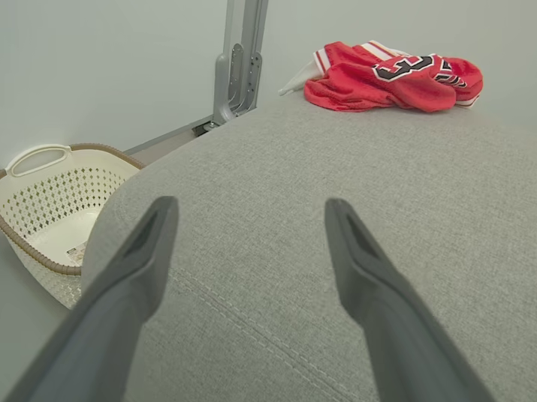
Q1. The garment — depth in inches? Reply in plain English.
A1. Estimated at 18.4 inches.

Q2. I need the length of the garment. Measure in inches. Reply in plain English.
A2. close to 10.0 inches

